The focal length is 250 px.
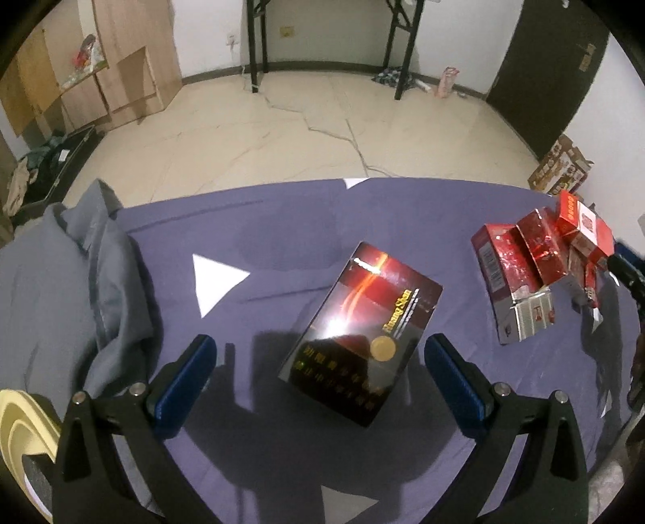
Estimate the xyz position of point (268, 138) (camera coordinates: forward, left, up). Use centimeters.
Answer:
(90.0, 20.3, 52.5)

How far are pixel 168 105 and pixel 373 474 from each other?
5.694 feet

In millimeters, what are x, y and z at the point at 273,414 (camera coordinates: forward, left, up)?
(117, 24, -81)

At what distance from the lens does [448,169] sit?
2.989 feet

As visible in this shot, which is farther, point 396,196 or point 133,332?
point 396,196

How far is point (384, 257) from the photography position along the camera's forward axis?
0.138 m

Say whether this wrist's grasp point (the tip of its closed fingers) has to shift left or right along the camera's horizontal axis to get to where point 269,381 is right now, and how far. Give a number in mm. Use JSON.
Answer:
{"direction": "left", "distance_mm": 27}

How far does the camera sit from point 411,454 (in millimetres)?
109

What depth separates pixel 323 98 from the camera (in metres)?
1.097

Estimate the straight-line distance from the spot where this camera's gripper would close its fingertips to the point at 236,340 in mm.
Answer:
47

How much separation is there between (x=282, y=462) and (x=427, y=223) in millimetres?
189

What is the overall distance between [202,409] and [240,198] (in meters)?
0.144

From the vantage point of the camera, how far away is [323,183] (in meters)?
0.183

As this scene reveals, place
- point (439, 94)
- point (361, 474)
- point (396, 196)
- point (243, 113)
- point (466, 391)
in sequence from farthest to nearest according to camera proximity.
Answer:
point (439, 94), point (243, 113), point (396, 196), point (361, 474), point (466, 391)

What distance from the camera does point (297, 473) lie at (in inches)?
4.05

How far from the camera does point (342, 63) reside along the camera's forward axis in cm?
128.0

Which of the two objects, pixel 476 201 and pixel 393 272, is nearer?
pixel 393 272

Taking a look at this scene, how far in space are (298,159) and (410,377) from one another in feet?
2.840

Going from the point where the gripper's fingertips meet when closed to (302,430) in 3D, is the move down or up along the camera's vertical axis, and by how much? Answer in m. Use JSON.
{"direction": "down", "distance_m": 0.055}

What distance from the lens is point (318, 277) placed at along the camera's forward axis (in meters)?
0.149

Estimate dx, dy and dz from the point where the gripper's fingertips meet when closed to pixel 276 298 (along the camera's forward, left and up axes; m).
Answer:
(0.012, 0.024, 0.016)

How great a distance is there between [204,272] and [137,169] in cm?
104.9

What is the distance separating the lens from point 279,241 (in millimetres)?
158

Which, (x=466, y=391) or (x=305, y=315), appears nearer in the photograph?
(x=466, y=391)

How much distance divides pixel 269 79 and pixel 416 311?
1.639m

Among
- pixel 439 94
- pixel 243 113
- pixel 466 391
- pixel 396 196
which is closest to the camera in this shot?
pixel 466 391

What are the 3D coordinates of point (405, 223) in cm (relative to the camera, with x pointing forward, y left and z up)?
(17.1, -6.3, 3.1)
